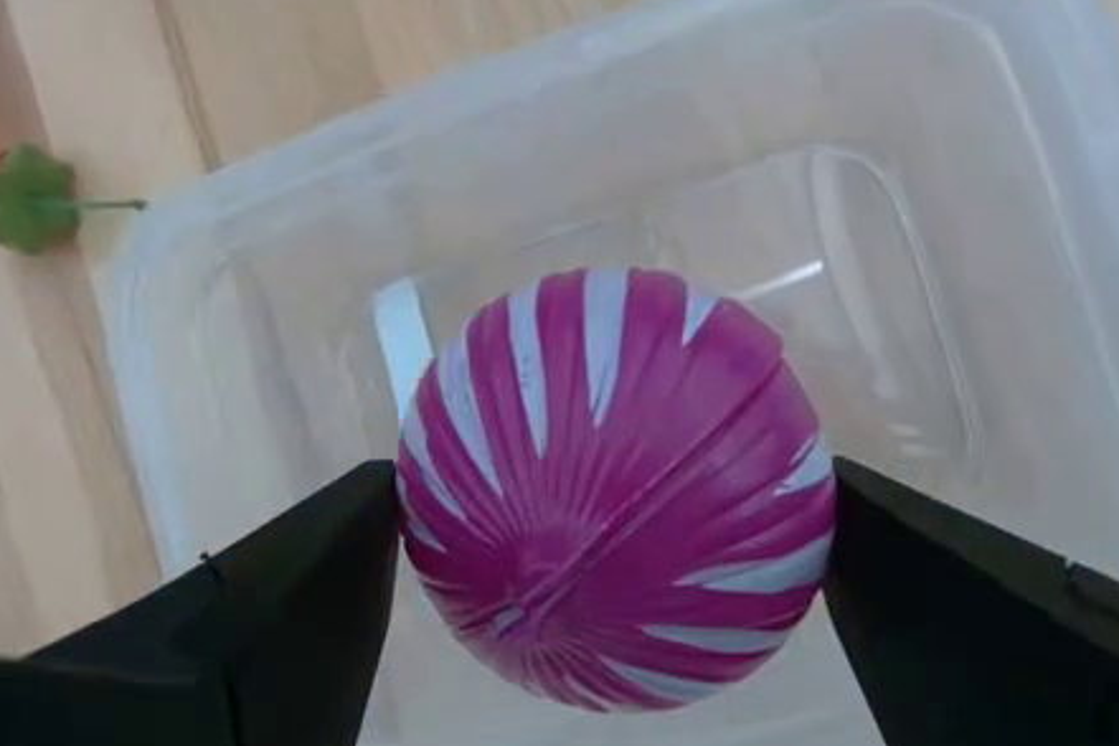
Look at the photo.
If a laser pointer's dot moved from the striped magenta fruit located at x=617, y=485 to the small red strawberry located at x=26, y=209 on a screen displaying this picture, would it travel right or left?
left

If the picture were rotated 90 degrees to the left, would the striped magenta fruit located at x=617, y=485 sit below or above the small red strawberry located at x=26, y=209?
above

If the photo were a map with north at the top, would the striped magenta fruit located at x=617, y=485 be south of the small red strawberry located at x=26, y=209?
yes

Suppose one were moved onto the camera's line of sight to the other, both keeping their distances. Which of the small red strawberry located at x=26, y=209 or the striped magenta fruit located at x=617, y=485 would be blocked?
the small red strawberry

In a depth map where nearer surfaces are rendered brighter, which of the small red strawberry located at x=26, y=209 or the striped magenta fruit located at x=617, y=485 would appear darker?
the small red strawberry

